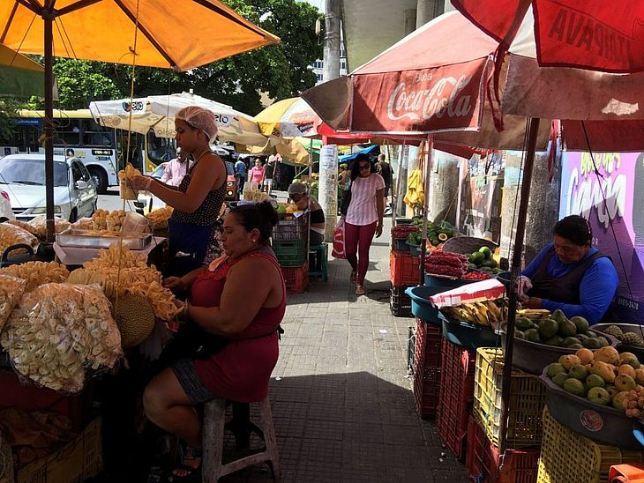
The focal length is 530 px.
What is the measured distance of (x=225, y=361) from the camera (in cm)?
305

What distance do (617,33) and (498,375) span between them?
1852 millimetres

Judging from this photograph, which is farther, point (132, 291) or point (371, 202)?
point (371, 202)

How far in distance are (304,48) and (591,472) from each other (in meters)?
32.3

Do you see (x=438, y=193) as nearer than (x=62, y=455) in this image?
No

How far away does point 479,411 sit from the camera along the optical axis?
331cm

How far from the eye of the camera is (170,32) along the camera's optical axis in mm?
4715

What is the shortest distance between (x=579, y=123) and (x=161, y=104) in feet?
21.4

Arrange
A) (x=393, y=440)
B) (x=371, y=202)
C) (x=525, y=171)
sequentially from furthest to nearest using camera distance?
(x=371, y=202)
(x=393, y=440)
(x=525, y=171)

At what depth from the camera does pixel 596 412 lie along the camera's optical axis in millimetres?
2250

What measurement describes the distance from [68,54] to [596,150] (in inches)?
197

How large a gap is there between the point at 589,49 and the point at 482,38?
1.22 m

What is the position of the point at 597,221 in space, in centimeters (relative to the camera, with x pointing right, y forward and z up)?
(260, 496, 19)

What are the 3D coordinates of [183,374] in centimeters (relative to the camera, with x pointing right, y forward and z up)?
(-79, 302, -76)

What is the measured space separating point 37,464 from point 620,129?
397cm

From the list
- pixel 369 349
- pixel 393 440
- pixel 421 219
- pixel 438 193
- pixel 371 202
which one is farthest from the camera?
pixel 438 193

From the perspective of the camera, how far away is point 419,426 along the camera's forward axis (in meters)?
4.28

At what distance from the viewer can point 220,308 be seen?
301 cm

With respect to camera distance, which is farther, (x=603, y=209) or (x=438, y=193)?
(x=438, y=193)

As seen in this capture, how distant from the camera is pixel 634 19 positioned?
7.21ft

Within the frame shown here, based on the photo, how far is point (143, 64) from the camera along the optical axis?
18.0ft

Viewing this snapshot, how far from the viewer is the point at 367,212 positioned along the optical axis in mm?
8352

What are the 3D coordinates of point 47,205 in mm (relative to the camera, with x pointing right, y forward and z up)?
(-2121, 4055, 276)
